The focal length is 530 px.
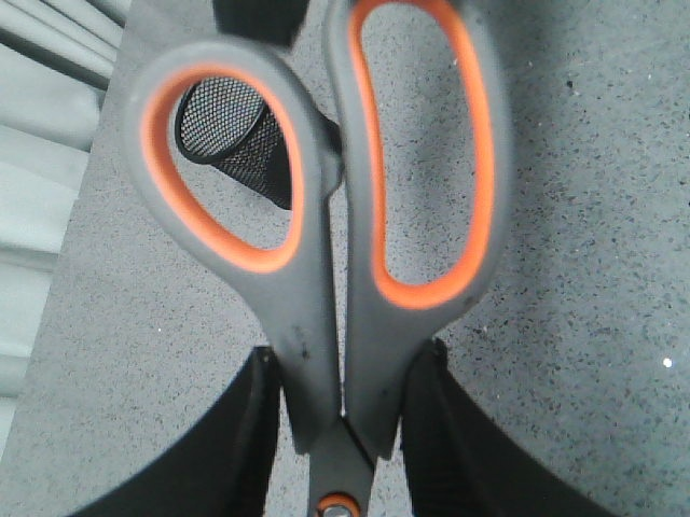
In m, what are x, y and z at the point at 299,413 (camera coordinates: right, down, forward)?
(-0.010, 0.036, 0.110)

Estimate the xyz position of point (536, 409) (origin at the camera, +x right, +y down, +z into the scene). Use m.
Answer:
(0.102, 0.092, 0.286)

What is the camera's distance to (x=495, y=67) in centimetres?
9.6

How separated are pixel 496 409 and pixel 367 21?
334 millimetres

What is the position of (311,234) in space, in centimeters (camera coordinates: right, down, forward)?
(-0.6, -0.1, 9.8)

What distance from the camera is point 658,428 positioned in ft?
0.836

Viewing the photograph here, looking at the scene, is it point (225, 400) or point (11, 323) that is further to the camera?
point (11, 323)

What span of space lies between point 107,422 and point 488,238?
45.5 centimetres

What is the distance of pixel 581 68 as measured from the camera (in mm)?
339

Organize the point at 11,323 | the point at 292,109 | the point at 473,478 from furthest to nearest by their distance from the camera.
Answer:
1. the point at 11,323
2. the point at 292,109
3. the point at 473,478

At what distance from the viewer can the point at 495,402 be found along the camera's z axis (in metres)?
0.298

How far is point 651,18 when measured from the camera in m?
0.325

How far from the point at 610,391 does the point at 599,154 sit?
0.135m

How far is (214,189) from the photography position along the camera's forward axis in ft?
1.622

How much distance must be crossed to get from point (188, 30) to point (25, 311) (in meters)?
0.354

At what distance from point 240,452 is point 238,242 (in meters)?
0.042

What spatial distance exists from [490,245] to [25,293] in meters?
0.588

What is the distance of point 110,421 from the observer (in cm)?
45.7

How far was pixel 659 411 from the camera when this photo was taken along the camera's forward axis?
256mm

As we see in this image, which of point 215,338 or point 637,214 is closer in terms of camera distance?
point 637,214

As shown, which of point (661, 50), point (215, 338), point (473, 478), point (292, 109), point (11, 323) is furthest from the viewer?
point (11, 323)

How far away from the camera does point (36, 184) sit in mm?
573

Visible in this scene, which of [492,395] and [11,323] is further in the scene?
[11,323]
